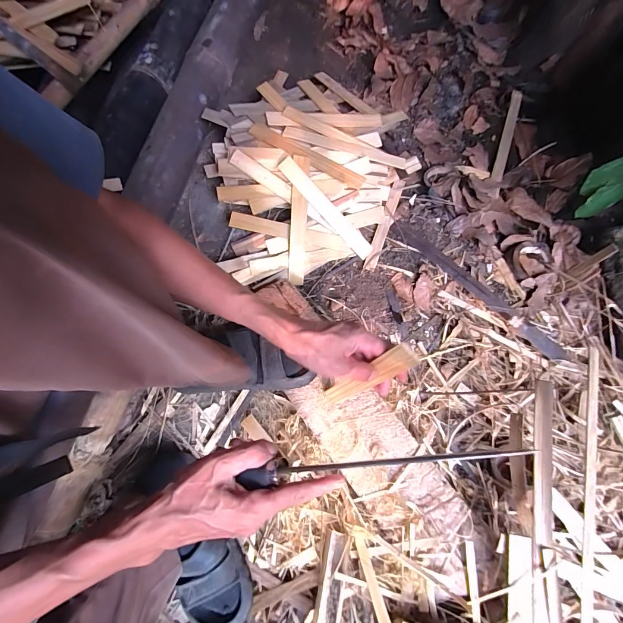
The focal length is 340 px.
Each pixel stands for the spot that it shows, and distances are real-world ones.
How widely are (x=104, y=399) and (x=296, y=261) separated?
0.395 m

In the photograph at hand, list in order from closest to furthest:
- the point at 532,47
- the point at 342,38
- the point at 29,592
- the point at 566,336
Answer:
1. the point at 29,592
2. the point at 566,336
3. the point at 532,47
4. the point at 342,38

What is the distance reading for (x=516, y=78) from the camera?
790 mm

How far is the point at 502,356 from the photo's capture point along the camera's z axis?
0.602 m

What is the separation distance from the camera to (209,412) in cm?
57.8

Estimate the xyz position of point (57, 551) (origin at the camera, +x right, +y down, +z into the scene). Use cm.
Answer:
(-19.3, 18.2, 25.6)

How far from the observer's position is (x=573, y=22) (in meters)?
0.686

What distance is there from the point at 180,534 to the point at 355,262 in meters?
0.500

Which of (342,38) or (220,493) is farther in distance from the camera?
(342,38)

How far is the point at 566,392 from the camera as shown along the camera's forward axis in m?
0.574

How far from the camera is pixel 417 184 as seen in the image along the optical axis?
0.716m

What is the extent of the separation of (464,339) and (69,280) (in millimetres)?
590

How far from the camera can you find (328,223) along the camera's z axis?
63.2cm

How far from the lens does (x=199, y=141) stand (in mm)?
640

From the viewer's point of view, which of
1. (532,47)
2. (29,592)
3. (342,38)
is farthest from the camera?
(342,38)

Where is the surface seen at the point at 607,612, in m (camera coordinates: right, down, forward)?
(0.420, 0.427, 0.478)

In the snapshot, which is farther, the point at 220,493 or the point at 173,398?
the point at 173,398

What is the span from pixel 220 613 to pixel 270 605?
0.231ft

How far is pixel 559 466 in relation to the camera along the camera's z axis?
1.710 feet

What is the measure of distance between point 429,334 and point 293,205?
1.112 ft

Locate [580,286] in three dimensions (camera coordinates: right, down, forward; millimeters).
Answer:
(501, -46, 626)

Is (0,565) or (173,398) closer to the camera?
(0,565)

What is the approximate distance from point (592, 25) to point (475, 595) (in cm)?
103.0
